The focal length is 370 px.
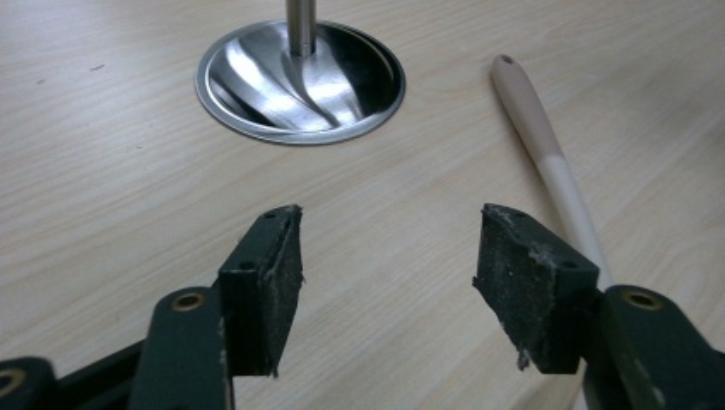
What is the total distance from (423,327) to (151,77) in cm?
23.8

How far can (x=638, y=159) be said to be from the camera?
0.845ft

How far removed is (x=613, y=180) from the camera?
0.242m

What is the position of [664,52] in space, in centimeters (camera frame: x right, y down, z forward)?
(29.5, -15.0, 36.0)

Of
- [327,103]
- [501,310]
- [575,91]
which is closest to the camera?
[501,310]

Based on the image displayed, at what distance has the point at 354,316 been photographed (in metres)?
0.168

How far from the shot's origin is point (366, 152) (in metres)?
0.230

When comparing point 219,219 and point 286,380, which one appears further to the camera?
point 219,219

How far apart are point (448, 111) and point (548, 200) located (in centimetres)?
9.1

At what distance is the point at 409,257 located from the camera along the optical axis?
0.190m

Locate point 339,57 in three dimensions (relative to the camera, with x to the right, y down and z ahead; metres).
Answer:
(-0.017, -0.111, 0.278)

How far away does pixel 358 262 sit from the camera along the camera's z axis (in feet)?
0.608

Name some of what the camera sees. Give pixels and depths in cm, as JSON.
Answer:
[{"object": "spoon", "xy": [549, 154], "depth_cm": 22.8}]

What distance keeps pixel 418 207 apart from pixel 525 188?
7.2 centimetres

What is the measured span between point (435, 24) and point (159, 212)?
28.0 centimetres

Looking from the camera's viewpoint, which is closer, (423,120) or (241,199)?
(241,199)

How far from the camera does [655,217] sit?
8.91 inches

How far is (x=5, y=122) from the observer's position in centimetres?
21.4
